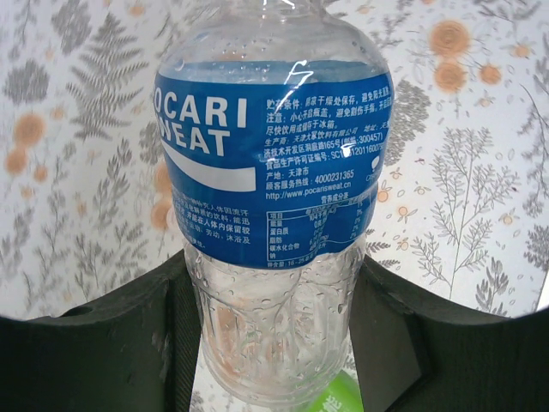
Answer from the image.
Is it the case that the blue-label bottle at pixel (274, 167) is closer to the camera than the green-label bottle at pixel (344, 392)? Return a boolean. True
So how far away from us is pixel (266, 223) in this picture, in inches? 3in.
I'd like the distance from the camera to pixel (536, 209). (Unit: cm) 32cm.
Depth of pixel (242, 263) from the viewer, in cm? 8cm.
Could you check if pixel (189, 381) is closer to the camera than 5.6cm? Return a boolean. False
